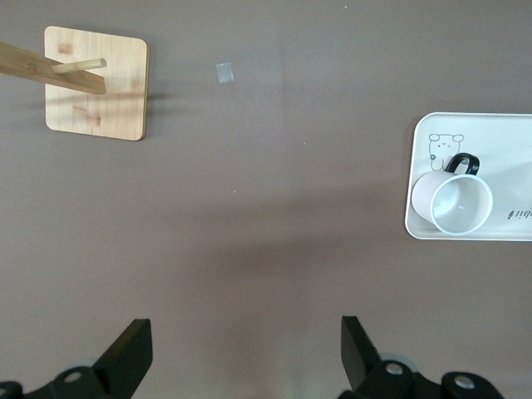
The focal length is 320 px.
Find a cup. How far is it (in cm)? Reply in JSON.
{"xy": [455, 201], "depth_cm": 56.1}
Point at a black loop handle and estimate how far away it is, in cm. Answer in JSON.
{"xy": [460, 157], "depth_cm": 52.3}
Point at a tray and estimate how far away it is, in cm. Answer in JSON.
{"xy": [497, 137], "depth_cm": 54.2}
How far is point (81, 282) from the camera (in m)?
0.597
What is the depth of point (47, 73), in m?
0.383
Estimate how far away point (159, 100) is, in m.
0.530
